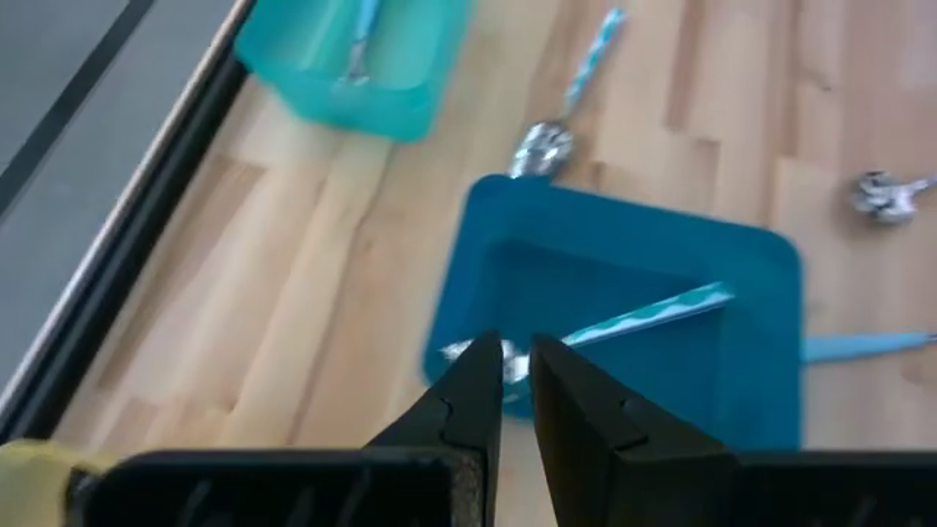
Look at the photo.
Query: For 'the gripper does not have the spoon near x=548, y=144 on its ___ side' to be accurate in the camera view, which word goes in the blank, right or left?
Result: left
Query: If the teal tray near x=295, y=37 were nudged toward the picture's centre line, which way would it travel, left or right?
Result: right
